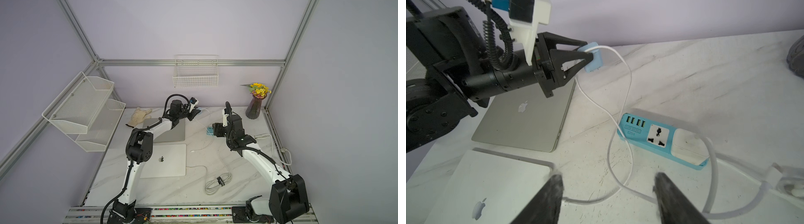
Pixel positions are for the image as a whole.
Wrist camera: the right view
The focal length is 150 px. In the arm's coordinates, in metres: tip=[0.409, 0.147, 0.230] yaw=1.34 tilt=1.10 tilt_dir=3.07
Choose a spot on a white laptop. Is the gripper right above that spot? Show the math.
White laptop: at (489, 185)
Where the gripper would land: (643, 200)
Gap right in the image ≈ -0.361 m
Gap up in the image ≈ 0.027 m
Image right, in the arm's axes = (cos(yaw), sin(yaw)) = (cos(1.34), sin(1.34)) = (0.229, 0.973)
Image up, in the arm's axes = (-sin(yaw), cos(yaw)) = (-0.973, 0.229)
Move = gap right × image right + gap up × image up = -0.361 × (0.229, 0.973) + 0.027 × (-0.973, 0.229) = (-0.109, -0.345) m
New position = tip + move = (0.409, 0.147) + (-0.109, -0.345) = (0.300, -0.198) m
Distance to move = √((-0.109)² + (-0.345)²) = 0.362 m
Lined up (within 0.02 m)? 0.362 ≥ 0.02, so no
